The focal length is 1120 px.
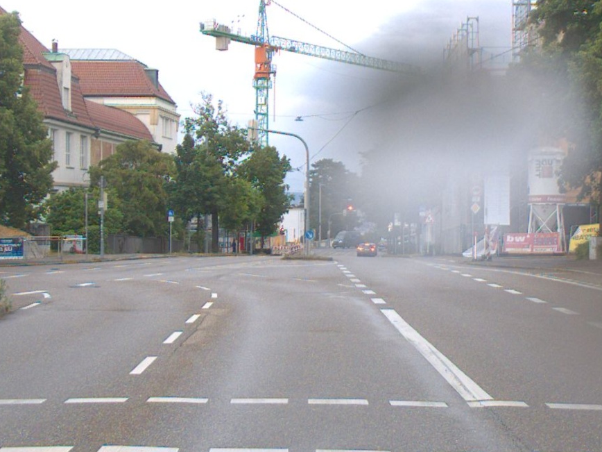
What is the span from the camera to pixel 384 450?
296 inches

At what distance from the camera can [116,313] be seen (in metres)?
19.4

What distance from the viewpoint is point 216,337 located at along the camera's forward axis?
14907mm

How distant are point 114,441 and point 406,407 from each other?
2.66 m

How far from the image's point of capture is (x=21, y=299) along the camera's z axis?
2281 cm

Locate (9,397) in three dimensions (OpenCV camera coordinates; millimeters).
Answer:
(-2578, 1440, 9997)

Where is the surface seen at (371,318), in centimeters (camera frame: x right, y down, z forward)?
(115, 144, 1831)

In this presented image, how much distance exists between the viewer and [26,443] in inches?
310

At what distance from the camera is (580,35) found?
4694cm

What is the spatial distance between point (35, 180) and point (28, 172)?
608 mm

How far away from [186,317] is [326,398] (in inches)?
355

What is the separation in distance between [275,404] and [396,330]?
7.12 metres

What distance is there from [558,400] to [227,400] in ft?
9.70

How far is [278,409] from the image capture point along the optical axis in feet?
30.0

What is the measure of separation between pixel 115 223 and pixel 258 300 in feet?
154

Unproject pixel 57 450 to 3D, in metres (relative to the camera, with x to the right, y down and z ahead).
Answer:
(-1.60, 1.41, 7.44)

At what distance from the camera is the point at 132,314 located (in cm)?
1912

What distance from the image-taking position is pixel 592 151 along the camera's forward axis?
44588 millimetres
